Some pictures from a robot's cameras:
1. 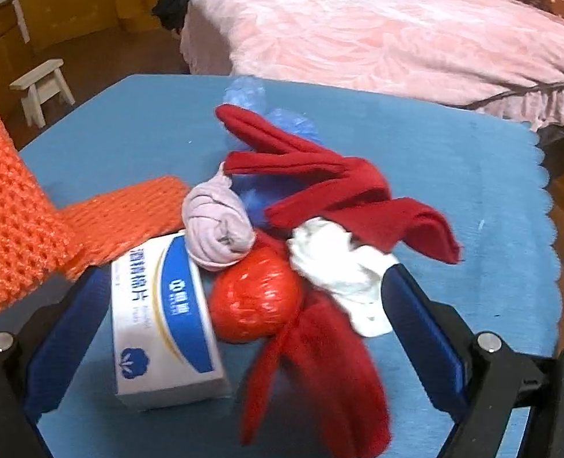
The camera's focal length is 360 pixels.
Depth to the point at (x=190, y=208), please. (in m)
0.198
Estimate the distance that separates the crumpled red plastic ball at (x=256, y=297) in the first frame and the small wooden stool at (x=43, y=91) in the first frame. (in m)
1.843
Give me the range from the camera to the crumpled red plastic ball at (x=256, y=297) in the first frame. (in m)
0.183
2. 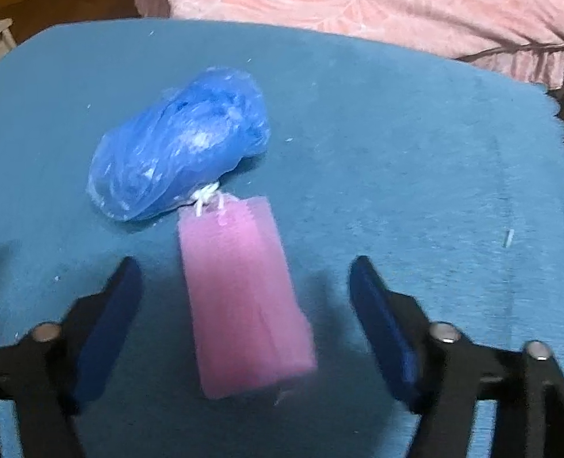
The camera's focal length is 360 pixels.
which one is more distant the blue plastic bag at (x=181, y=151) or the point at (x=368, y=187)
point at (x=368, y=187)
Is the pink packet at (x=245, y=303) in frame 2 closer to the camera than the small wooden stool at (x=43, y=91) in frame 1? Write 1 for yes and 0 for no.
1
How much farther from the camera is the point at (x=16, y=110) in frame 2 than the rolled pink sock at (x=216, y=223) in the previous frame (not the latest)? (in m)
0.031
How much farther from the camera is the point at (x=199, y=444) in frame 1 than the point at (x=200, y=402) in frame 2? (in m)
0.039
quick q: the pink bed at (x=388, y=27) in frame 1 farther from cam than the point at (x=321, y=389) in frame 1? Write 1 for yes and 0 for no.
1
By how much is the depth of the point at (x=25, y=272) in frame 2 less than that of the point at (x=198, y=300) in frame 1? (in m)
0.044
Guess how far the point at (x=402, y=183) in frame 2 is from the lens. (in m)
0.184
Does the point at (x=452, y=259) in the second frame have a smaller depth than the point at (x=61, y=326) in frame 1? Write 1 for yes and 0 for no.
0
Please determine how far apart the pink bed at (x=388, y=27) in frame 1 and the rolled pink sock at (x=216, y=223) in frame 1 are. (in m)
0.573
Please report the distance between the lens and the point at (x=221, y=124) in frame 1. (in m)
0.367
